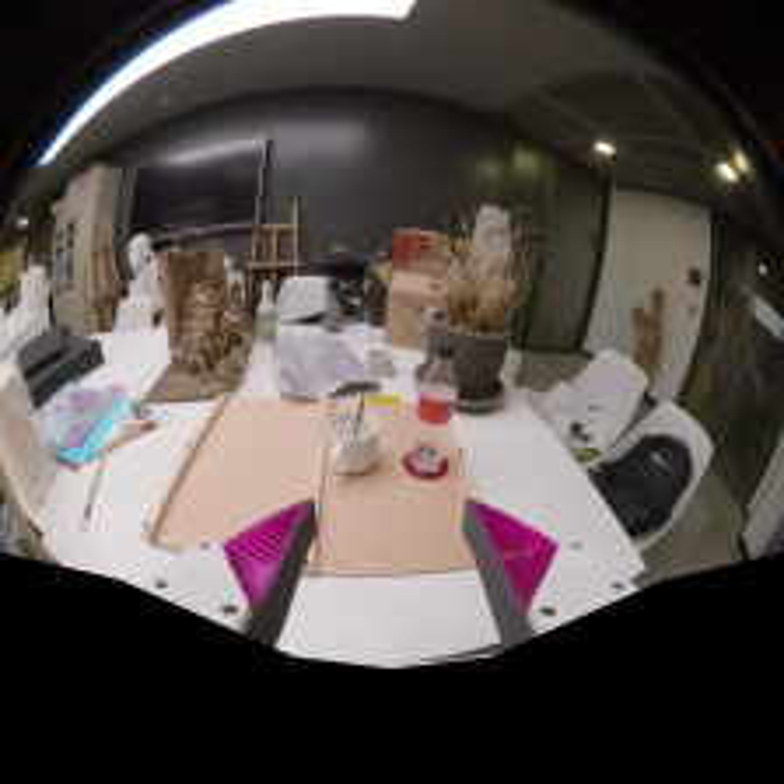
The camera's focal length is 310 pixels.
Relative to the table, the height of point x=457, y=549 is 0.0 inches.
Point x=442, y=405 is 6.4 inches above the table.
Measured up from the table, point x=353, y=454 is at 2.5 inches.
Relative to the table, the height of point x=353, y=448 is 3.0 inches.
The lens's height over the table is 15.9 inches.
